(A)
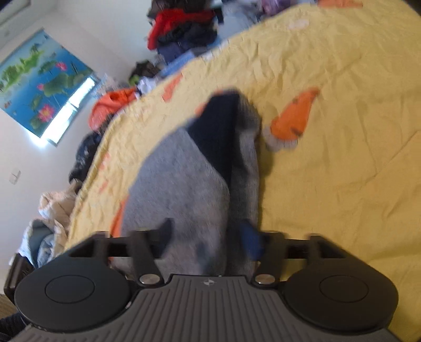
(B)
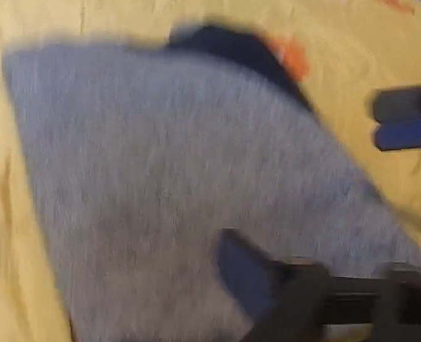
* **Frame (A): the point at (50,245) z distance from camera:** 24.6 inches.
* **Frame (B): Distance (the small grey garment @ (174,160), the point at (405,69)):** 16.9 inches.
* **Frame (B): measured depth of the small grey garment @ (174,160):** 9.8 inches.
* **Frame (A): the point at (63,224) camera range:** 31.2 inches.
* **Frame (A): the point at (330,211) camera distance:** 5.2 inches.
